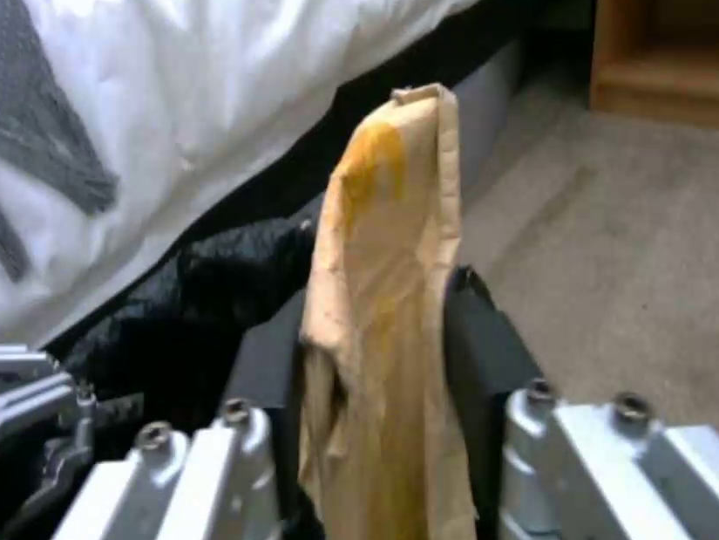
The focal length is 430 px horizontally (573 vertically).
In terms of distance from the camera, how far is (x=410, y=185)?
0.12 m

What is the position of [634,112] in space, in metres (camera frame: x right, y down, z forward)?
(0.631, -0.273, 1.014)

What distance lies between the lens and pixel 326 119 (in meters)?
0.61

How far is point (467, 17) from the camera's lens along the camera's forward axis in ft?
2.55

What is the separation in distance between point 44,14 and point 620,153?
1.00m

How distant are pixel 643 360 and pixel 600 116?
600mm

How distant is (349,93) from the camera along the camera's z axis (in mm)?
628

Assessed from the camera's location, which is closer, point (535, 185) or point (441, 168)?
point (441, 168)

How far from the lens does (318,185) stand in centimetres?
65.5

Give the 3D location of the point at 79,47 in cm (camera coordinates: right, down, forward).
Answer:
(-25.3, -15.1, 37.3)

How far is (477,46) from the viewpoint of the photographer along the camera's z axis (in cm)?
83.6

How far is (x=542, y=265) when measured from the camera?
0.76 m

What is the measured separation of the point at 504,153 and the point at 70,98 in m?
0.89

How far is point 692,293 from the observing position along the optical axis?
2.154 feet

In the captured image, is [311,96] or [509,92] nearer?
[311,96]

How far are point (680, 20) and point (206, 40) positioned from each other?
119.8 cm

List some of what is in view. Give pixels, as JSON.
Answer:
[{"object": "crumpled tan wrapper", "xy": [387, 312]}]

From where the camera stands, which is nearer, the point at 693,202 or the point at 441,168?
the point at 441,168
